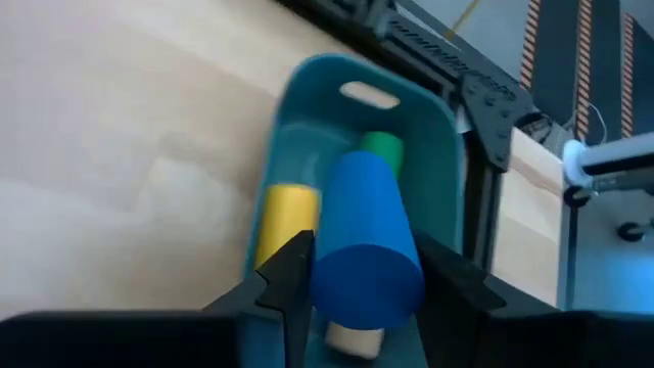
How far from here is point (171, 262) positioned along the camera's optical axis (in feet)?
0.531

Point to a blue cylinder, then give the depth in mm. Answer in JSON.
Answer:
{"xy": [364, 243], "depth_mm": 79}

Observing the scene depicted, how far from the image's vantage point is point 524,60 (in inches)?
71.55

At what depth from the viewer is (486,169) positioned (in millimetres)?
251

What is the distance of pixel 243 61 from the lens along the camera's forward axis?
0.644 feet

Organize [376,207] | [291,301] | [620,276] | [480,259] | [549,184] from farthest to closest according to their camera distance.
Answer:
[620,276], [549,184], [480,259], [376,207], [291,301]

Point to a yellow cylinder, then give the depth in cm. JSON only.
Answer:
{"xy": [284, 221], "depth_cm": 16.0}

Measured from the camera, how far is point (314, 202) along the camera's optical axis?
17.2cm

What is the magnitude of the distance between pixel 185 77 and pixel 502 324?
0.183m

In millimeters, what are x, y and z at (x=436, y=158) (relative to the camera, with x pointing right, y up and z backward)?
(64, 15, -193)

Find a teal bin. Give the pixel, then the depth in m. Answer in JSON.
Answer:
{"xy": [427, 176], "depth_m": 0.197}

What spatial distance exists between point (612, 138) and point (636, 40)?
42.36 inches

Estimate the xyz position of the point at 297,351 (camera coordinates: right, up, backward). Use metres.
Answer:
(-0.007, -0.039, -0.077)

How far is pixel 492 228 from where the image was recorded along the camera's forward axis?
0.804 feet

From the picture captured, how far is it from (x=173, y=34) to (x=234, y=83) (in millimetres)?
40

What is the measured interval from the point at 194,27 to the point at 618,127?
2.839 meters

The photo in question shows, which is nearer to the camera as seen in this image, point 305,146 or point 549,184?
point 305,146

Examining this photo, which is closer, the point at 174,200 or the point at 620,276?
the point at 174,200

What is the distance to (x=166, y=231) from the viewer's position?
16.3 centimetres

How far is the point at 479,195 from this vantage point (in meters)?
0.246
